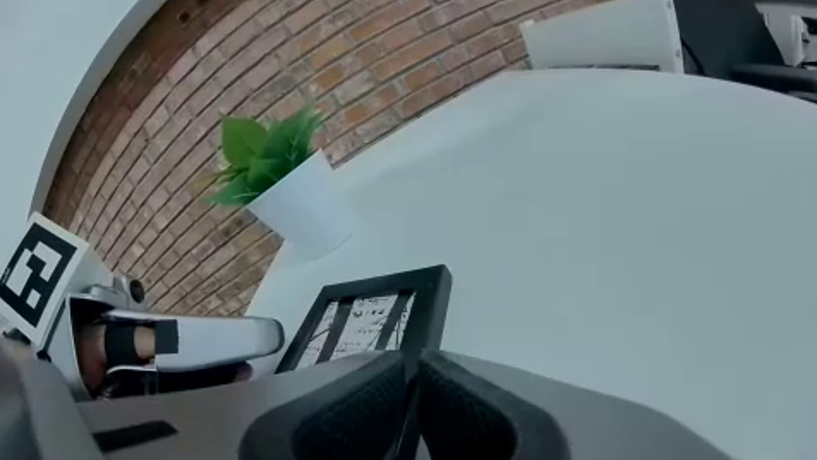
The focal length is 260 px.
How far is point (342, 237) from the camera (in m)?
0.299
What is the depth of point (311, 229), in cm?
27.9
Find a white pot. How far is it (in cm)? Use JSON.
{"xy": [302, 206], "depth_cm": 26.0}
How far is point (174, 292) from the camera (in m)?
0.844
